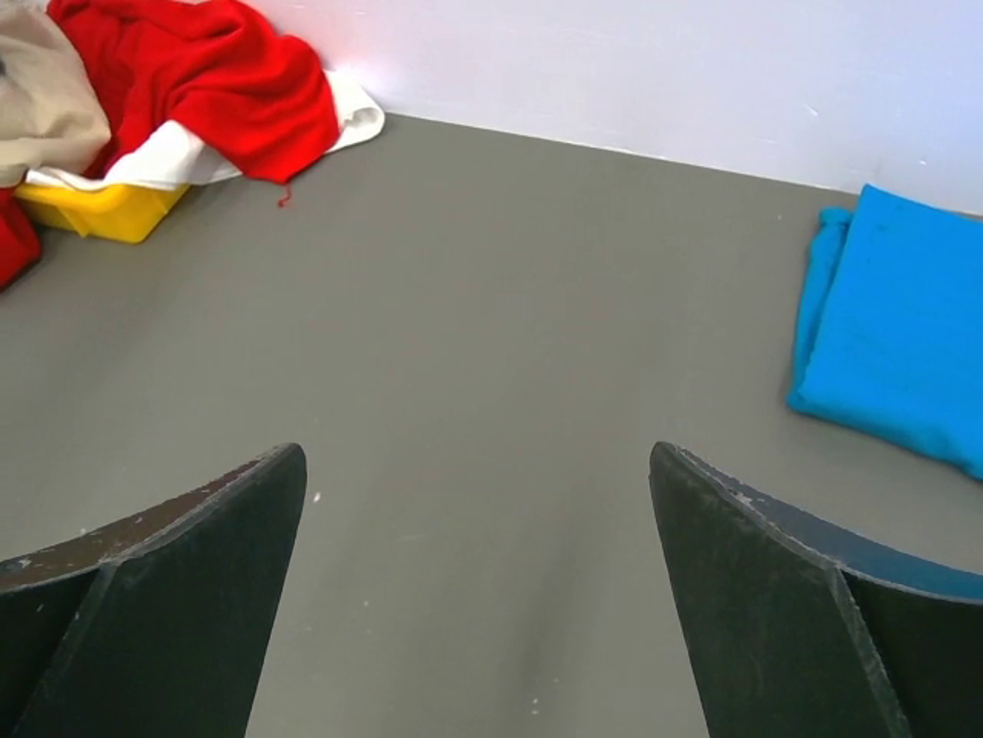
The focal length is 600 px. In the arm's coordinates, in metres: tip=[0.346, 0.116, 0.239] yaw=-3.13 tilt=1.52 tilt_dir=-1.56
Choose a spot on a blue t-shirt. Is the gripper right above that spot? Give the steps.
Blue t-shirt: at (906, 329)
Where the gripper would land: (511, 658)
Error right in the picture ≈ 0.265 m
Error up in the picture ≈ 0.183 m
Picture right, in the arm's axes = (cos(yaw), sin(yaw)) = (cos(-3.13), sin(-3.13)) = (-1.000, -0.012)
Picture up, in the arm's axes = (-sin(yaw), cos(yaw)) = (0.012, -1.000)
Move = error right × picture right + error up × picture up = 0.265 × (-1.000, -0.012) + 0.183 × (0.012, -1.000) = (-0.263, -0.186) m
New position = tip + move = (0.346, 0.116) + (-0.263, -0.186) = (0.083, -0.070) m
Distance to move = √((-0.263)² + (-0.186)²) = 0.322 m
Lined up (within 0.02 m)? 0.322 ≥ 0.02, so no
